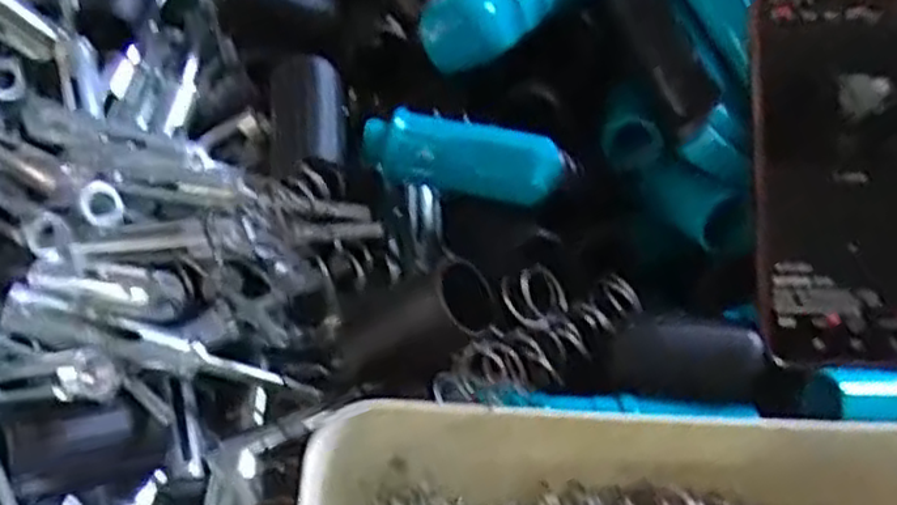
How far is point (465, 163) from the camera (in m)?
0.369
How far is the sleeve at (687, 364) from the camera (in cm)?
36.3
